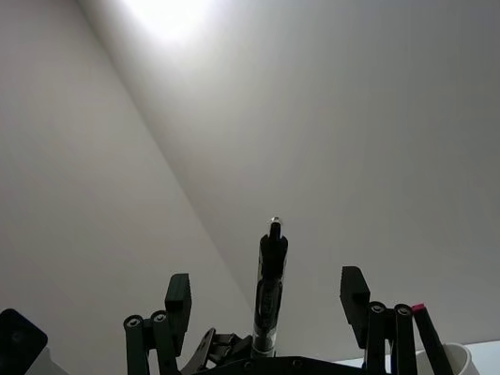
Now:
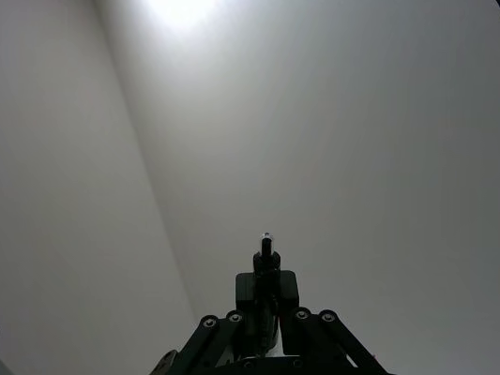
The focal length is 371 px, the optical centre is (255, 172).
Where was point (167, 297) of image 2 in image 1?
[217, 290]
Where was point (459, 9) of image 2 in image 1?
out of view
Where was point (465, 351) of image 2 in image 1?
out of view
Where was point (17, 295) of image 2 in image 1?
[77, 313]
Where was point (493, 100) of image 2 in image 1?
out of view
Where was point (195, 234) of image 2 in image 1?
[231, 225]
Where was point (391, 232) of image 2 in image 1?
[421, 179]
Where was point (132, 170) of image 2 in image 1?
[158, 175]
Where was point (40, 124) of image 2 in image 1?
[62, 150]
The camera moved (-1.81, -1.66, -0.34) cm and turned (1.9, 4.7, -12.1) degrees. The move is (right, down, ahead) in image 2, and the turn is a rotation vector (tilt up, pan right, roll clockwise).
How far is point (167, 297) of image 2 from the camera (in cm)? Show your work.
Same point in image 1: (217, 290)
Lens distortion: small
Without the rotation = (217, 290) rotated by (-1.9, -4.7, 12.1) degrees = (160, 291)
Parallax in x = 160 − 167 = -7 px, too small to triangulate
Estimated depth ≈ 95.5 cm
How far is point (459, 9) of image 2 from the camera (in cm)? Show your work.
Same point in image 1: out of view, so can't triangulate
Estimated depth ≈ 45.3 cm
